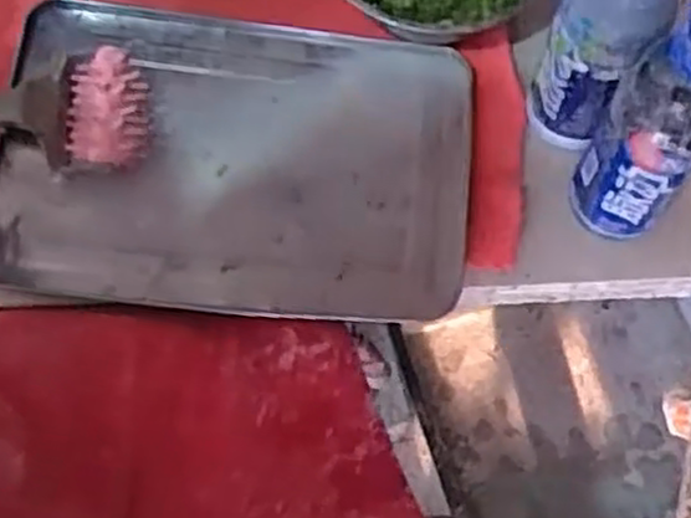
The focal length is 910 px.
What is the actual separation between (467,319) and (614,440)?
0.19 metres

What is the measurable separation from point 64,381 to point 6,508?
88 millimetres

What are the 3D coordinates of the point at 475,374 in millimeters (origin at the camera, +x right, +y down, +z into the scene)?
(131, 117, 912)

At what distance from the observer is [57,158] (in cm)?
65.3

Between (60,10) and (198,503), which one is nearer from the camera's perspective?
(198,503)

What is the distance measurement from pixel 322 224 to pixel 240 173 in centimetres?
7.4

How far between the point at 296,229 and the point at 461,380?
333 mm

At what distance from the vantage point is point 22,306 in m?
0.65

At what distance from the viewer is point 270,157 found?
0.69 m

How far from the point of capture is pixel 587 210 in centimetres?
63.6

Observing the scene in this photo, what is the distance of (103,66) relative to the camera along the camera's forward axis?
0.66m

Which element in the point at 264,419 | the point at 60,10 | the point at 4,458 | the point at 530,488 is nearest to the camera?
the point at 4,458

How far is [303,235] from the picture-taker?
0.65 m

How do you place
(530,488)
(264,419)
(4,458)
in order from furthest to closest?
1. (530,488)
2. (264,419)
3. (4,458)

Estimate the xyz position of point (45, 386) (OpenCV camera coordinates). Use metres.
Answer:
(-0.188, 0.080, 0.576)

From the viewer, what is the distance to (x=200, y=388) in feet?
2.01

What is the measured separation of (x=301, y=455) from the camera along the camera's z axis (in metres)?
0.64

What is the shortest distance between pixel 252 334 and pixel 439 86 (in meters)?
0.24

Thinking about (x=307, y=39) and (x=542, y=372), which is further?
(x=542, y=372)

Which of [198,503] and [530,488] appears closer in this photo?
[198,503]

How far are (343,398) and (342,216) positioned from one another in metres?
0.14

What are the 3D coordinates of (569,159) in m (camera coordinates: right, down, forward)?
(0.170, -0.075, 0.682)

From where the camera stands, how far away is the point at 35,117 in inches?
25.60
